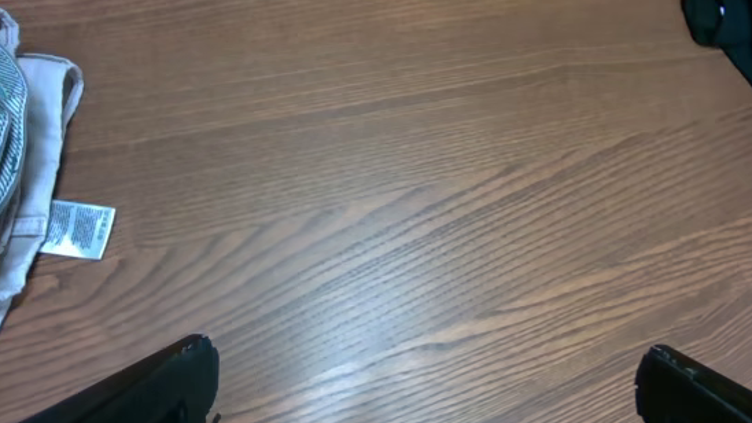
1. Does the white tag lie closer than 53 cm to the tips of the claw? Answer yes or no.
yes
